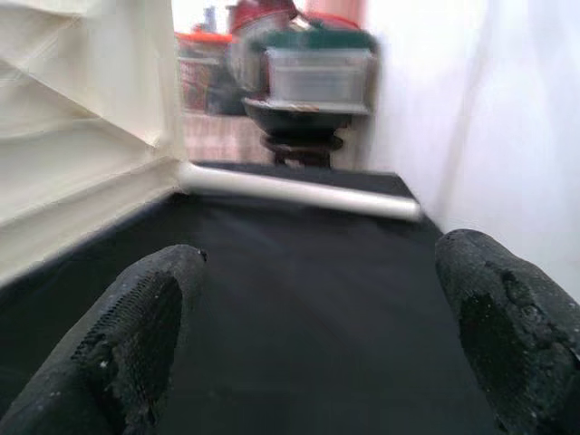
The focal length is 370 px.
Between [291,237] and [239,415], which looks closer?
[239,415]

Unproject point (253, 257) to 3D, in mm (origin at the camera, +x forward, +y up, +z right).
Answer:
(416, -49, -39)

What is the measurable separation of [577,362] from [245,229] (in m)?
0.434

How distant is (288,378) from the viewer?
10.40 inches

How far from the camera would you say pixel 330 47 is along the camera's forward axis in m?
0.962

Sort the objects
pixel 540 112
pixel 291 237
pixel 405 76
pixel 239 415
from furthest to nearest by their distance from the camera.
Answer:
pixel 405 76 → pixel 291 237 → pixel 540 112 → pixel 239 415

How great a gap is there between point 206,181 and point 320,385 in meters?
0.376

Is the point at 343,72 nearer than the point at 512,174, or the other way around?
the point at 512,174

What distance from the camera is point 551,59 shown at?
1.068 ft

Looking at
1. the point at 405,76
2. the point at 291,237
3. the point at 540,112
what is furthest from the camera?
the point at 405,76

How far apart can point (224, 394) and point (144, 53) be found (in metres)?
0.397

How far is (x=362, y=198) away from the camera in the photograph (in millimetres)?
541

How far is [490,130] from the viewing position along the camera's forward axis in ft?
1.374

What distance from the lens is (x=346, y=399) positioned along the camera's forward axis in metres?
0.249

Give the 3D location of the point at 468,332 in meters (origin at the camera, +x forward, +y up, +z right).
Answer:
(0.080, -0.026, 0.040)

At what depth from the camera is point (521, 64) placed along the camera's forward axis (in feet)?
1.211

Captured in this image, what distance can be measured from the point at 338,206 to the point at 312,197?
41 mm

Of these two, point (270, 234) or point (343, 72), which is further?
point (343, 72)

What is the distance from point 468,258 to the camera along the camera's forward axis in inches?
3.28

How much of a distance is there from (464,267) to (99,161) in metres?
0.407

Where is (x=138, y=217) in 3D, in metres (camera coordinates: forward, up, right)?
(0.486, -0.004, -0.198)

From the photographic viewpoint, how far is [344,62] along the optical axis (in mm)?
964

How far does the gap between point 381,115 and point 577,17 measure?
577 mm
